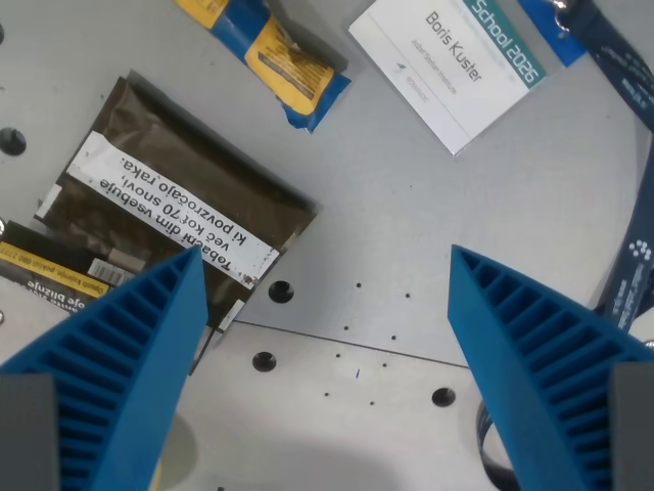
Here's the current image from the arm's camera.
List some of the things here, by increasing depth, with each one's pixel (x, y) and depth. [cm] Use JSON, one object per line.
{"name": "yellow blue snack wrapper", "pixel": [307, 88], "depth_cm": 35.0}
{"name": "black yellow packet", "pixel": [57, 273], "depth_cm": 39.9}
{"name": "black yellow packet", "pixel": [147, 183], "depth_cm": 39.9}
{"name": "dark blue lanyard", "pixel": [628, 293], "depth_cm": 42.5}

